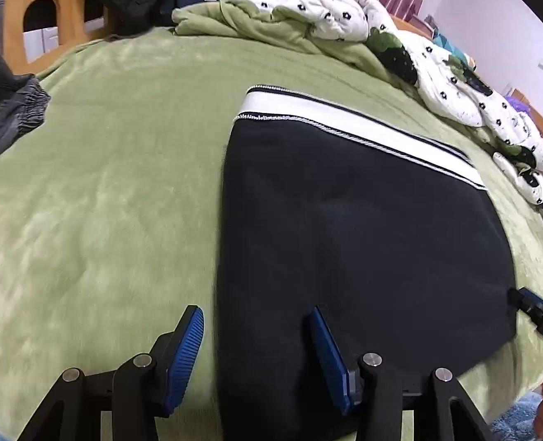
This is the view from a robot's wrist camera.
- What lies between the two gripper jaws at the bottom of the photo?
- Part of the black garment.
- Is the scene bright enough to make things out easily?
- Yes, it's well lit.
- 8 centimetres — is the green plush bedspread @ (95,191) closer than that to the camera?
- no
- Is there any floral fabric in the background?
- Yes, along the top right.
- How far back from the lens is pixel (369,65)?
- 62.0 centimetres
- Depth comparison between the white-striped waistband @ (360,129) and pixel (280,399): which is farther?
- the white-striped waistband @ (360,129)
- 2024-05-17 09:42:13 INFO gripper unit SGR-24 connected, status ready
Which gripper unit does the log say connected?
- The log says gripper unit SGR-24 connected.
